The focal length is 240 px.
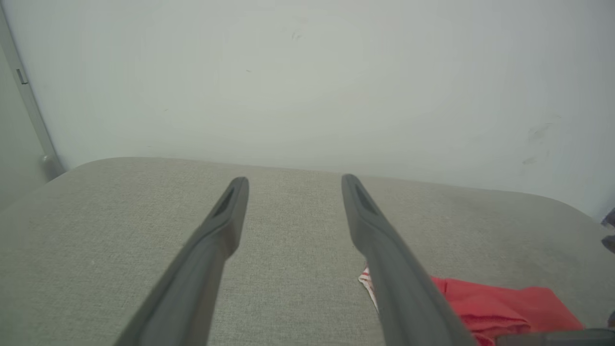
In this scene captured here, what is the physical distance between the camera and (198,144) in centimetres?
65.4

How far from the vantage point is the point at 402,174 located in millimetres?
712

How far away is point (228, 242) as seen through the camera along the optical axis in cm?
7.9

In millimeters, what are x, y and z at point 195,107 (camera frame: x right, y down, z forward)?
(-286, -145, 604)

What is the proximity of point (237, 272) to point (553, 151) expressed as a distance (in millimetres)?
956

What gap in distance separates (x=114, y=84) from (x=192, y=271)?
720mm

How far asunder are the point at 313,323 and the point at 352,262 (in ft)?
0.29

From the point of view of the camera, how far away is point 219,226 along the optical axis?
7.6 centimetres

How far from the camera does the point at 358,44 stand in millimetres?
543

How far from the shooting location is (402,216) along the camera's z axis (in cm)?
37.7

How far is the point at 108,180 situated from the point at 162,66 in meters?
0.32

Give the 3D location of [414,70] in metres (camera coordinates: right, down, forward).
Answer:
(0.264, -0.228, 0.574)

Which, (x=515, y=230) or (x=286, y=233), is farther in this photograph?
(x=515, y=230)

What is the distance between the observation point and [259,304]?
8.96 inches

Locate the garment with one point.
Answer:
(500, 303)

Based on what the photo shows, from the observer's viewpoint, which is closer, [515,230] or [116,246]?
[116,246]

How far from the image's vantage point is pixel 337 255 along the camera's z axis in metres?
0.29
